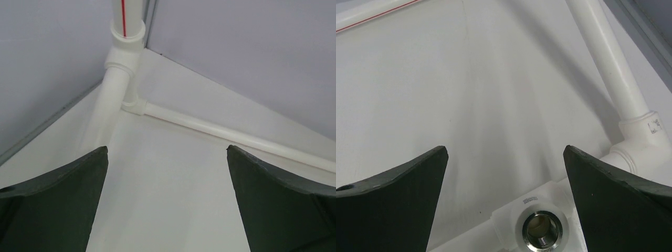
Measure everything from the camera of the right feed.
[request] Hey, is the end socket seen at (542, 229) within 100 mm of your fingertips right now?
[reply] yes
